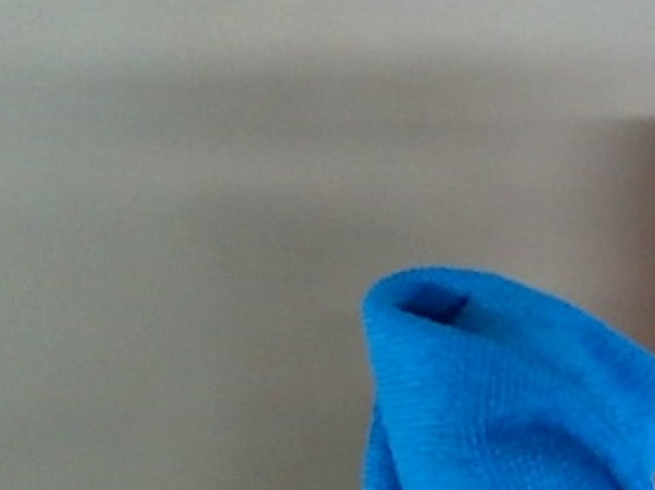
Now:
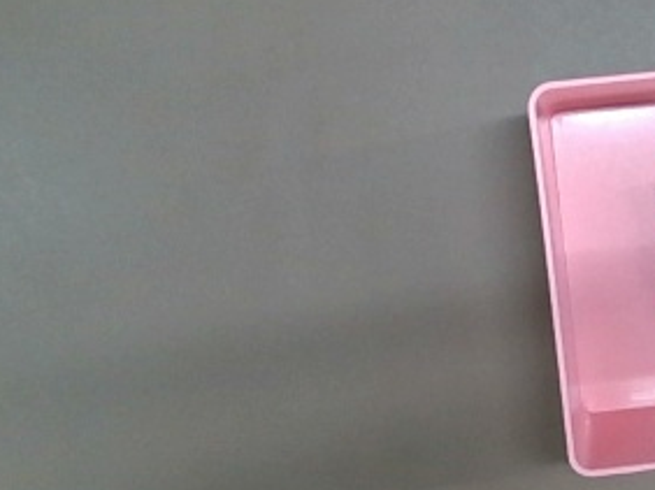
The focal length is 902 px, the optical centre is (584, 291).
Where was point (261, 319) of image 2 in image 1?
[147, 393]
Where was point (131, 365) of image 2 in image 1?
out of view
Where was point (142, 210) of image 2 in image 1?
out of view
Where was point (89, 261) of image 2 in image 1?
out of view
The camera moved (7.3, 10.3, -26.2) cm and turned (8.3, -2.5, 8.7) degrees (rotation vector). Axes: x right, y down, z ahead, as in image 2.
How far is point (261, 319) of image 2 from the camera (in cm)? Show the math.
In image 1: (147, 393)
Lens distortion: small
With the camera's turn undone = (147, 393) rotated by (-8.3, 2.5, -8.7) degrees = (212, 588)
Shift in y = 588 - 319 = 269 px
Pixels from centre = 588 - 291 = 297 px
Depth = (focal length * move down - pixels from centre * move ahead) / shift = (902 * 10.3 - 297 * (-26.2)) / 269 = (9290.6 - (-7781.4)) / 269 = 17072 / 269 = 63.5 cm
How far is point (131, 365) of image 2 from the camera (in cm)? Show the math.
In image 1: out of view, so can't triangulate
Estimated depth ≈ 63.7 cm
